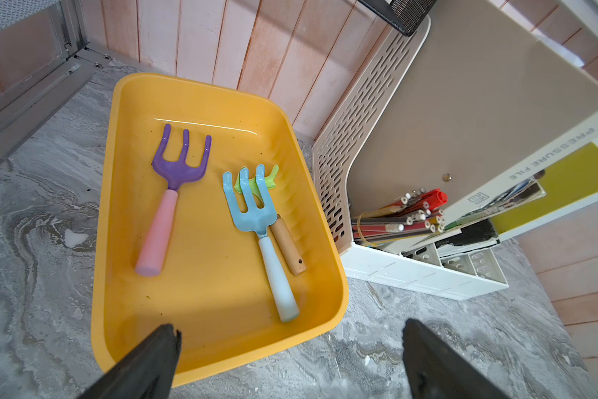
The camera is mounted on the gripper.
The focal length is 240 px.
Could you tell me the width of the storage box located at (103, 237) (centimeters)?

24.4

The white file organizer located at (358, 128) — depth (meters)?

0.356

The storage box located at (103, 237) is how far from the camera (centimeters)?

20.0

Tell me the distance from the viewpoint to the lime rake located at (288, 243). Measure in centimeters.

33.0

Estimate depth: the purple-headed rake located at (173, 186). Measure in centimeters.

31.2

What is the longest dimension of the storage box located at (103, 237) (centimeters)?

34.9

